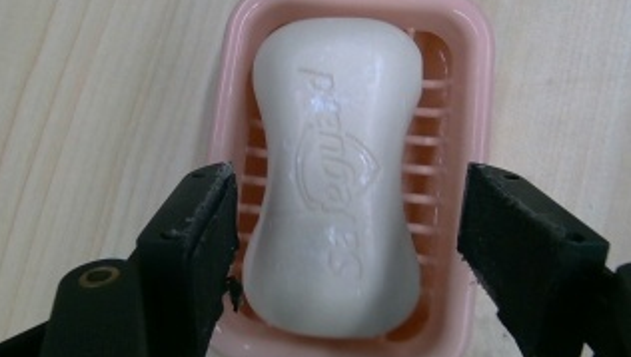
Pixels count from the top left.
3D distance between the point at 8,74 and the point at 88,290: 16 cm
more remote of the point at 382,112 and the point at 88,290: the point at 382,112
estimated 3D distance, the point at 84,204 to the point at 382,112: 13 cm
less depth (the point at 8,74 vs the point at 422,190): the point at 422,190
farther one between the point at 486,232 and the point at 84,204: the point at 84,204
viewer distance to the point at 624,14: 16 cm
